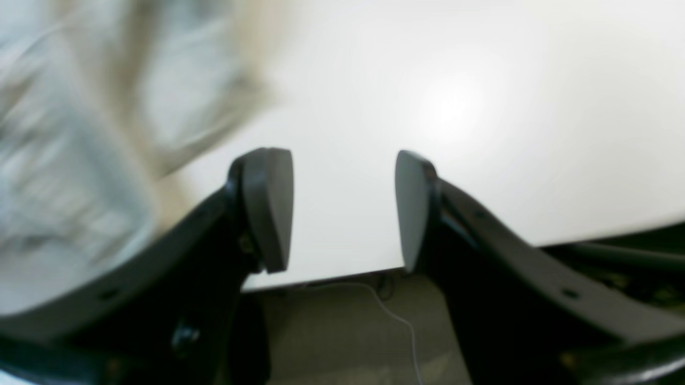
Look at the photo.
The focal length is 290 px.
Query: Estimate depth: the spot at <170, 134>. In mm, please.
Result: Roughly 193 millimetres.
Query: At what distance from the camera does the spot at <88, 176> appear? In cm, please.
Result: Roughly 18.4 centimetres.
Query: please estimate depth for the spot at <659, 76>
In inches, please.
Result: Roughly 10.7 inches.
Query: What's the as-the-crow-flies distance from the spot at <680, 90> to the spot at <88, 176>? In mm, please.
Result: Roughly 504 millimetres.
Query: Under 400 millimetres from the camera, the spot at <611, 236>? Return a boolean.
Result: True
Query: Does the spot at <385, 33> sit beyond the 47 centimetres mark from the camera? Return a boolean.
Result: False
